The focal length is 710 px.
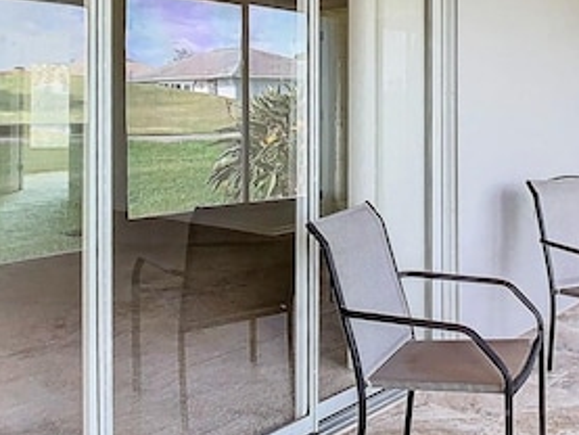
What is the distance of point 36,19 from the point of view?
17.1ft

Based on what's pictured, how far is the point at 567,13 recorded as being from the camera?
421 cm

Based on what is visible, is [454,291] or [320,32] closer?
[320,32]

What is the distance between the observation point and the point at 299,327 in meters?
2.80

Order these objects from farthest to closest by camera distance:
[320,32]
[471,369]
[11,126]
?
[11,126] → [320,32] → [471,369]

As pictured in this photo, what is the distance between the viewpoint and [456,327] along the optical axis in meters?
2.20

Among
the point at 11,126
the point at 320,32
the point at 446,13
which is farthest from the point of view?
the point at 11,126

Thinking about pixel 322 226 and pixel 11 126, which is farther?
pixel 11 126

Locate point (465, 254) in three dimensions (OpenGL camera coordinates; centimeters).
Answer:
(88, -18, -349)

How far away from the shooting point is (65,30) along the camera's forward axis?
11.7 feet

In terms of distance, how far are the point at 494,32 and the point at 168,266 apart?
2022 millimetres

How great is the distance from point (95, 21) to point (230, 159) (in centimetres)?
121

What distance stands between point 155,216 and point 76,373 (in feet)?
2.44

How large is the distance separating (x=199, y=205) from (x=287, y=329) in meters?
0.80

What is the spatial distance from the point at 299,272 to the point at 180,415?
727mm

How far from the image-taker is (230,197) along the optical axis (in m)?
3.21

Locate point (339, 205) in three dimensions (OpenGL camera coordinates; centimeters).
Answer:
(22, 6, -302)

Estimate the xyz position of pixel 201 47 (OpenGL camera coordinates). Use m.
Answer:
(-0.41, 0.82, -3.35)

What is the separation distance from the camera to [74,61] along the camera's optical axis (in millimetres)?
2752

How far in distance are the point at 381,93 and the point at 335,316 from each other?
3.43 feet

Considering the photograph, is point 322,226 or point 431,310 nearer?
point 322,226

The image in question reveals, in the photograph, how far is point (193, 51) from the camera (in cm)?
335

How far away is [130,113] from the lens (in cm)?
282
